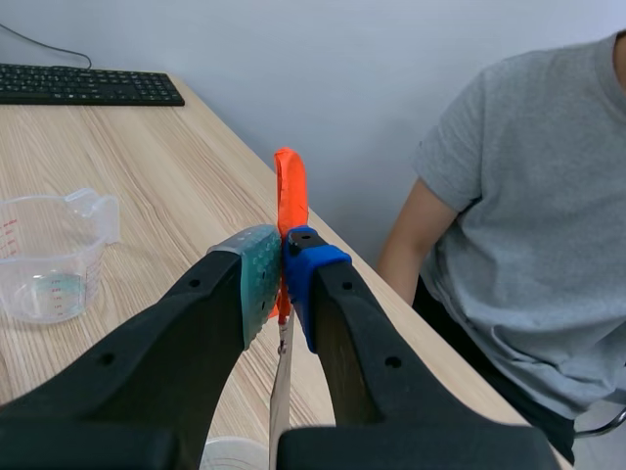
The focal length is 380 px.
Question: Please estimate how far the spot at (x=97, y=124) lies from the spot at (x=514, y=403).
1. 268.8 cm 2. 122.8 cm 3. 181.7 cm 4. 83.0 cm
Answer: 4

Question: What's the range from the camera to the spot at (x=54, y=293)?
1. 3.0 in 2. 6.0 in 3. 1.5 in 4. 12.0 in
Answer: 4

